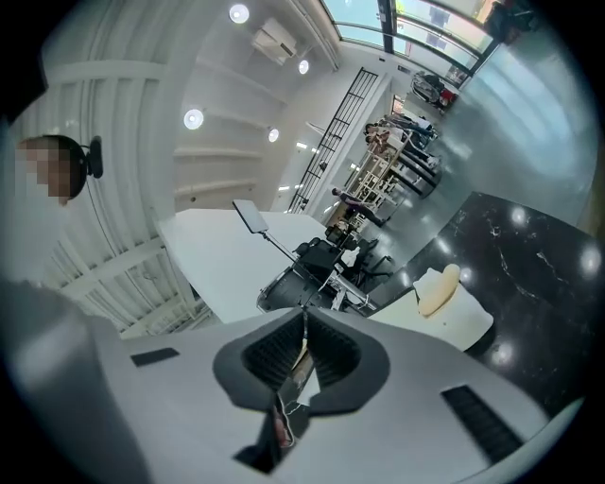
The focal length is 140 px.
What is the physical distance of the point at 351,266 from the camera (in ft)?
5.276

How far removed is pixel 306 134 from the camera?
576.5cm

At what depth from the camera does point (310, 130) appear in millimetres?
5628

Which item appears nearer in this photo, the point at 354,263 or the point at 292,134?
the point at 354,263

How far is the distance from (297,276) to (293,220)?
9.472 ft

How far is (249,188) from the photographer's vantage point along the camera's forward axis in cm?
747.2

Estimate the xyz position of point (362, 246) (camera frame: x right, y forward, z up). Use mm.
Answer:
(775, 1801, -101)

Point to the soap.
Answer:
[439,289]

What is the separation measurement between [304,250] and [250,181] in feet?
21.994

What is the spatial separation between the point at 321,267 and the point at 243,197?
7147mm

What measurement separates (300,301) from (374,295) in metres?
1.196

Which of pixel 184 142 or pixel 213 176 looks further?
pixel 213 176

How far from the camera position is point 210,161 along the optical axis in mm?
4671

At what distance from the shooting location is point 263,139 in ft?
19.248

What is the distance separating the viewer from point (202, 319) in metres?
3.343

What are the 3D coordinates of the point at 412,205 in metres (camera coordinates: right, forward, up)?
(2.091, 2.320, 0.633)

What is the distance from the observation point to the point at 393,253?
1.910m

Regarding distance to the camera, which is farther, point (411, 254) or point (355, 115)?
point (355, 115)
